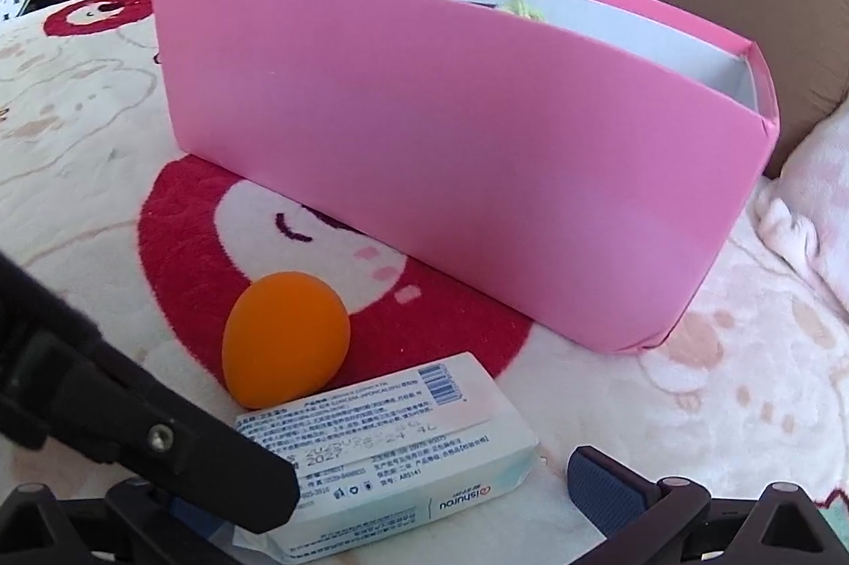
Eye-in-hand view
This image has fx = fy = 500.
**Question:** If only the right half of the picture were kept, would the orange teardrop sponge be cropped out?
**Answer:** yes

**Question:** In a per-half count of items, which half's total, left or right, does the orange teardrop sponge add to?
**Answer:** left

